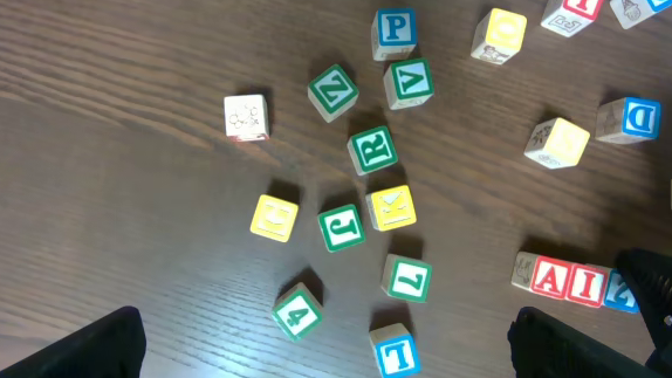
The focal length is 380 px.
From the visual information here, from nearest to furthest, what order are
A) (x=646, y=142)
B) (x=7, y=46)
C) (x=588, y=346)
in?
(x=588, y=346)
(x=7, y=46)
(x=646, y=142)

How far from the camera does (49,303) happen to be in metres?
0.30

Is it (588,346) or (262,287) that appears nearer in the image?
(588,346)

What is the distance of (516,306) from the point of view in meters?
0.33

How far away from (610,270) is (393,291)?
174 millimetres

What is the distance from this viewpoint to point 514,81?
1.104 feet

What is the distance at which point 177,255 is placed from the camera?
31.0 centimetres

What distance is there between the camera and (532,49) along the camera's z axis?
33.9cm

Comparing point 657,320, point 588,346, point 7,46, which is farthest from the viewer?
point 7,46

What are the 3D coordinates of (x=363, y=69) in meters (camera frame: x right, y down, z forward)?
(0.023, -0.102, 0.328)

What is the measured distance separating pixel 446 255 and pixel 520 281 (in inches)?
2.45

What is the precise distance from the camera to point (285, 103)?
322 millimetres

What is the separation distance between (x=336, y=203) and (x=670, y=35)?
334 millimetres

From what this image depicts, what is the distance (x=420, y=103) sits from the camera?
0.32 m

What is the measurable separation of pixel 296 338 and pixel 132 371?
0.21m

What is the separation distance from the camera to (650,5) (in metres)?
0.32

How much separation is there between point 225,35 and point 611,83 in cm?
34.1

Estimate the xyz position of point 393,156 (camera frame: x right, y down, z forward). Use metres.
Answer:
(0.044, -0.025, 0.295)

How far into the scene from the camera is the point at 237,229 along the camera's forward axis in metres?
0.31

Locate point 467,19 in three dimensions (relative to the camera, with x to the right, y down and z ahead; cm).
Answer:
(11.5, -14.8, 33.7)

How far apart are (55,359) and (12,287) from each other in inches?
12.58

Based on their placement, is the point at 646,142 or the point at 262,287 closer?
the point at 262,287

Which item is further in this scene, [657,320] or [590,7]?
[590,7]
